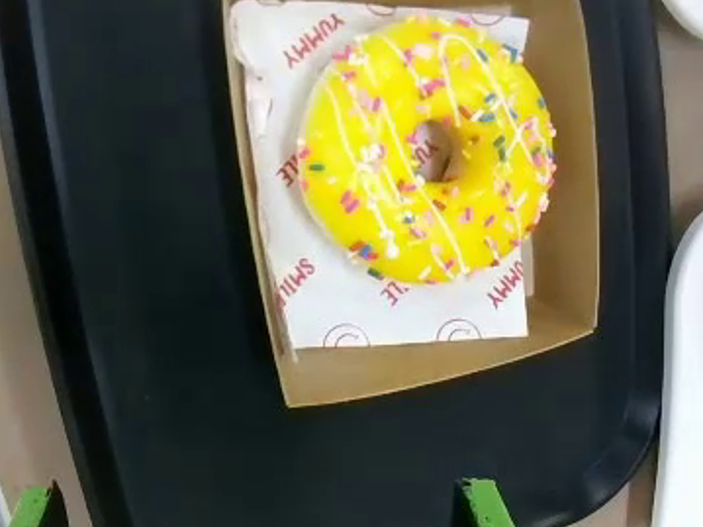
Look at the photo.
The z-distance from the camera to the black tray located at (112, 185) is 0.24m.
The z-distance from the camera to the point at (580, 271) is 0.26m.
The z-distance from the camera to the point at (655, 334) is 0.28m.
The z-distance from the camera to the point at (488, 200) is 0.24m.
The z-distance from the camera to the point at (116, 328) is 0.25m.
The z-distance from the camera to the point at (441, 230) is 0.24m.
